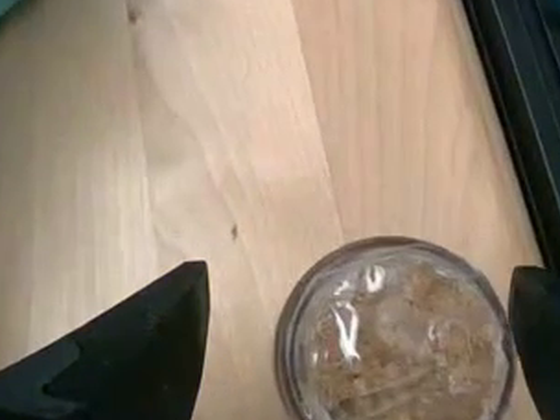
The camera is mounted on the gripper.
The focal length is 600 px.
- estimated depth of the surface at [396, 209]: 6.4 inches
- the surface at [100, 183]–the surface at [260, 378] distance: 2.7 inches
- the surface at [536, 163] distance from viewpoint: 6.5 inches
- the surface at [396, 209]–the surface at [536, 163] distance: 1.7 inches
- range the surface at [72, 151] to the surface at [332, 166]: 2.8 inches
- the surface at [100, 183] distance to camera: 6.4 inches
